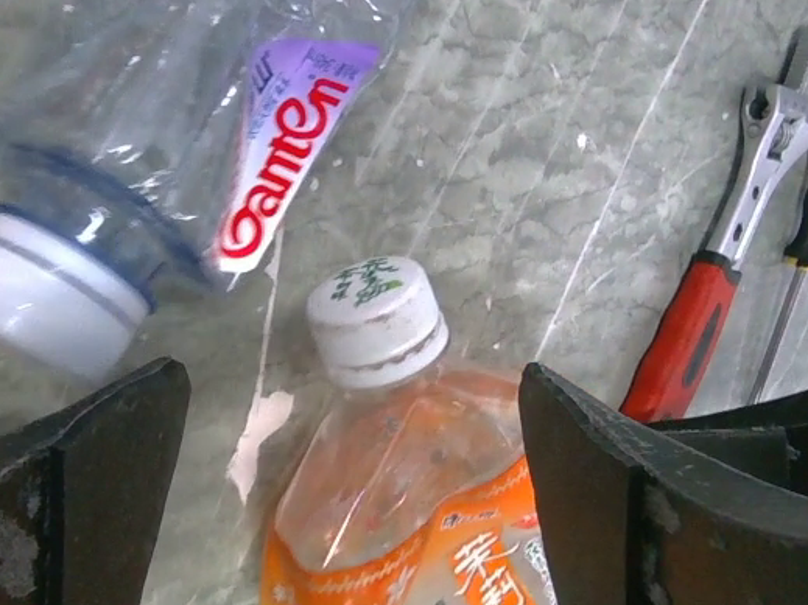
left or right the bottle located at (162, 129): left
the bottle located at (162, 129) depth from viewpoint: 5 inches
